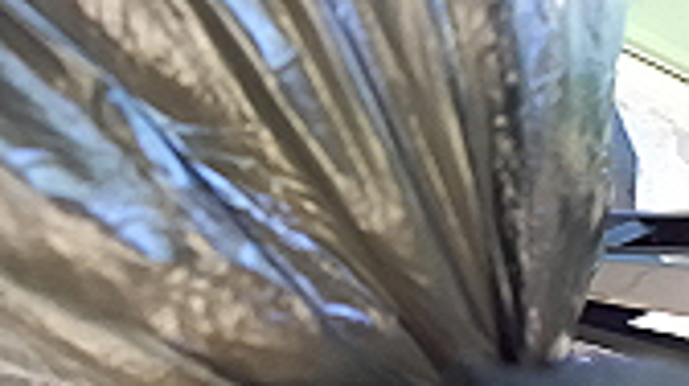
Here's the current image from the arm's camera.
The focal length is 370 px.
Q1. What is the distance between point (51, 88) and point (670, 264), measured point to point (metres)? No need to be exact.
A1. Approx. 0.30 m

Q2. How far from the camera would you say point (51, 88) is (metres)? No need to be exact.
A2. Approx. 0.09 m

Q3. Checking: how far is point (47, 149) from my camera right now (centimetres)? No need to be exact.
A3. Approx. 9 cm

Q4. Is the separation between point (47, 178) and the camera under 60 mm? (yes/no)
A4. No

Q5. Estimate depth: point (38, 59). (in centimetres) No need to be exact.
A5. Approx. 9 cm

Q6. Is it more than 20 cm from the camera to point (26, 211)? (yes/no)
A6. No

